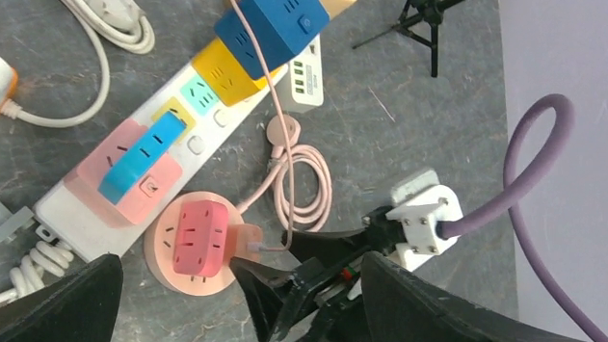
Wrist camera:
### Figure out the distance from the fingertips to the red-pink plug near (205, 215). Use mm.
205 millimetres

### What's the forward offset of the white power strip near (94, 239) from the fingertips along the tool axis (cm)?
11.9 centimetres

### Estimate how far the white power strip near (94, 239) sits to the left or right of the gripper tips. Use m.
left 0.121 metres

